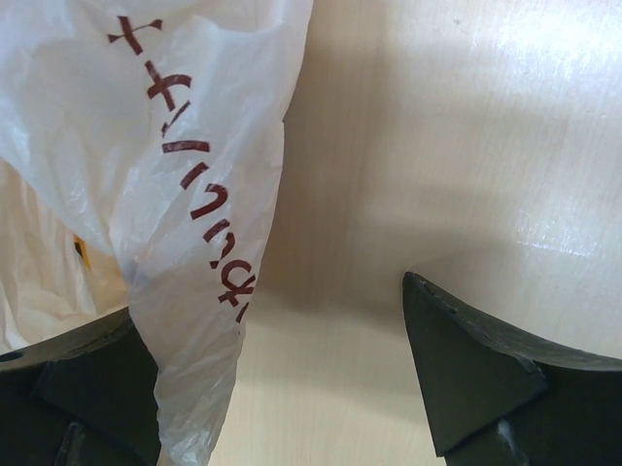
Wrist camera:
Input: Can you see whether the spot at pixel (77, 397) or the spot at pixel (394, 368) is farther from the camera?
Output: The spot at pixel (394, 368) is further.
Input: Can you see whether the spot at pixel (129, 43) or the spot at pixel (483, 184) is farther from the camera?
Output: The spot at pixel (483, 184) is further.
Input: Can you see whether the spot at pixel (167, 220) or the spot at pixel (604, 293) is farther from the camera?
Output: The spot at pixel (604, 293) is further.
Input: Under 6 cm from the camera, the spot at pixel (582, 335)? Write 1 for yes and 0 for no.
Output: 0
Input: Estimate, in the real 3D scene, the distance from the spot at pixel (129, 43) to the spot at pixel (167, 220). Use centimeters. No need to be exact.
Output: Straight line: 3 cm.
